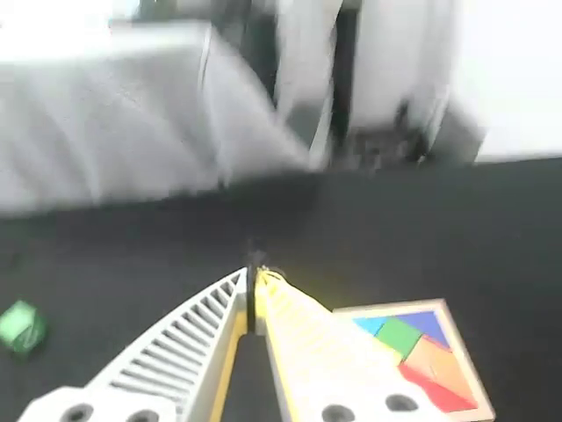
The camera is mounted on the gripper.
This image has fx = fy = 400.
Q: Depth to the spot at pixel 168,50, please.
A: About 49.1 centimetres.
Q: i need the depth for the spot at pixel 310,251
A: About 52.2 centimetres.
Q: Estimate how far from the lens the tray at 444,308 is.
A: About 43.7 centimetres.
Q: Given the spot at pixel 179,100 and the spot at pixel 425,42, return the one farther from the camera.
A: The spot at pixel 425,42.
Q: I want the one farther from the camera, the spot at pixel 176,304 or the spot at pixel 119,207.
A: The spot at pixel 119,207.
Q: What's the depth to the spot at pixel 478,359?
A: About 39.0 centimetres.
